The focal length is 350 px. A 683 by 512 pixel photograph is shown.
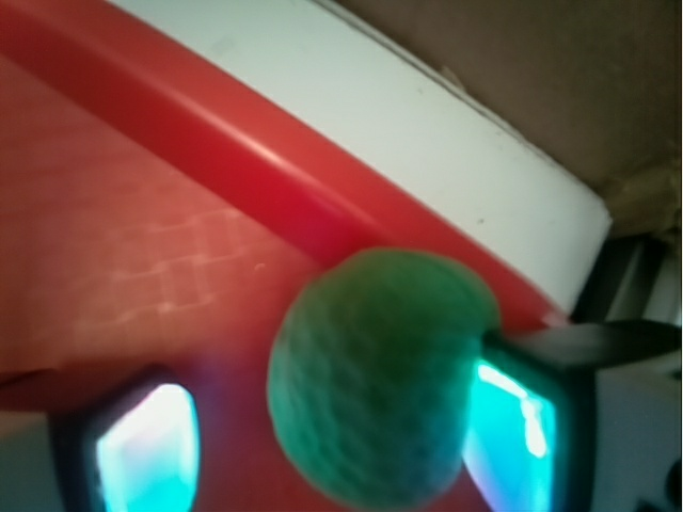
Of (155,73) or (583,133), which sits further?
(583,133)

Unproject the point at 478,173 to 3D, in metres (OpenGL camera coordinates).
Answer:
(0.041, 0.023, -0.092)

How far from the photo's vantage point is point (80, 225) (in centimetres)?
7.6

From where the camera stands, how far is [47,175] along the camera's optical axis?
0.075m

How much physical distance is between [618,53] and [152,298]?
112 mm

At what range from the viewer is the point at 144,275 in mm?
78

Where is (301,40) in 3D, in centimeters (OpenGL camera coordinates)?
(-0.6, 5.6, -8.7)

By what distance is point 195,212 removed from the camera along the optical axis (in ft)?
0.264

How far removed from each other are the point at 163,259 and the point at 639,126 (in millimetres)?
114

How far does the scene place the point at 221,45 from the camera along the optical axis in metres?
0.083

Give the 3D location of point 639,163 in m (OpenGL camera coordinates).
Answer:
(0.080, 0.025, -0.082)

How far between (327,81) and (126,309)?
0.237 feet

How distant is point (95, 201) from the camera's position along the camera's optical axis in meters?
0.077

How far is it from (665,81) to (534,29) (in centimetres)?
2.9

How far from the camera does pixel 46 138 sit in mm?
75

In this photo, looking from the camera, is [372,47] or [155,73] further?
[372,47]

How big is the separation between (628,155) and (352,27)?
0.255 feet

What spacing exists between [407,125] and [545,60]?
0.113 ft

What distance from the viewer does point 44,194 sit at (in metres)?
0.075

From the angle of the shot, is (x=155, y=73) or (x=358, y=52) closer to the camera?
(x=155, y=73)

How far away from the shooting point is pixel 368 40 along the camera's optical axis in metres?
0.090
